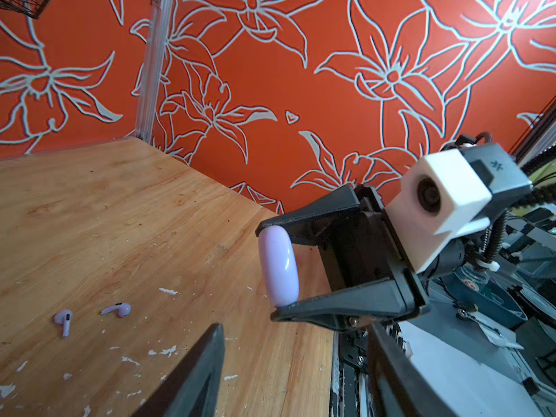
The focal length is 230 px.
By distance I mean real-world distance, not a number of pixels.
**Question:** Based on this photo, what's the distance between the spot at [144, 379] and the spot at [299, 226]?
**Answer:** 272mm

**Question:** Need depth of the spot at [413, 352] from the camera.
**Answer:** 488mm

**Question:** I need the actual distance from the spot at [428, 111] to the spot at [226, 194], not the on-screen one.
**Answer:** 591mm

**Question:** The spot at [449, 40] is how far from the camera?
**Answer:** 515mm

